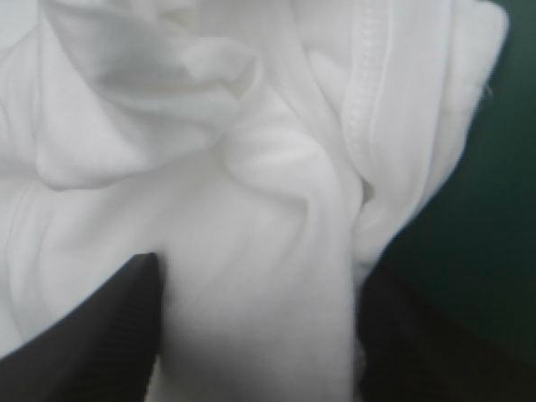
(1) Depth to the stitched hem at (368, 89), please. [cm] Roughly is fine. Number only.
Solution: 11
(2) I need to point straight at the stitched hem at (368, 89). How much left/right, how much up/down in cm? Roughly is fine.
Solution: right: 3 and up: 5
